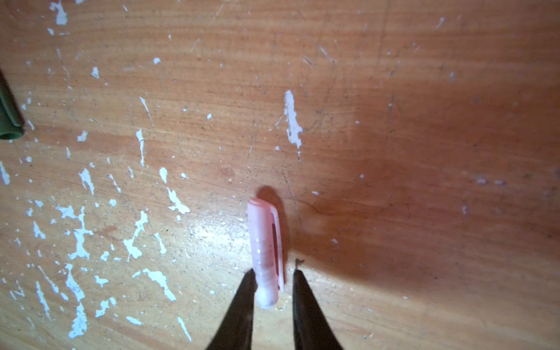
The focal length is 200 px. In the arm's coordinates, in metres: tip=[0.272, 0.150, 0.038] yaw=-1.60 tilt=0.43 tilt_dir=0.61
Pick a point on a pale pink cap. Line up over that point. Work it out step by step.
Pale pink cap: at (266, 242)
Where the gripper would land: (281, 255)
Gap right in the image ~ -0.006 m
Gap up in the image ~ 0.011 m
Image right, in the arm's axes = (cos(yaw), sin(yaw)) = (cos(-1.60), sin(-1.60)) = (-0.029, -1.000)
Image up, in the arm's axes = (-sin(yaw), cos(yaw)) = (1.000, -0.029)
Move = gap right * image right + gap up * image up = -0.006 * (-0.029, -1.000) + 0.011 * (1.000, -0.029) = (0.011, 0.006) m
Target = tip + move = (0.272, 0.150) + (0.011, 0.006) = (0.283, 0.156) m
Distance to move = sqrt(0.011**2 + 0.006**2) = 0.013 m
Lined up before the move (within 0.02 m)? 0.013 < 0.02, so yes
